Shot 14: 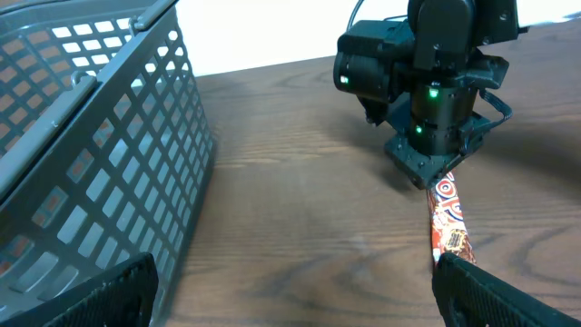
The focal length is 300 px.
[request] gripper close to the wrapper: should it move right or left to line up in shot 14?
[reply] Right.
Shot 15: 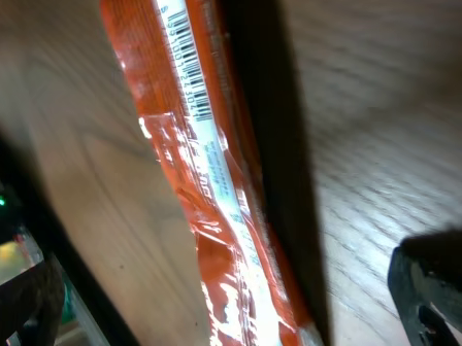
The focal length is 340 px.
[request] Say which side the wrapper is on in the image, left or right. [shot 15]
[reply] Left.
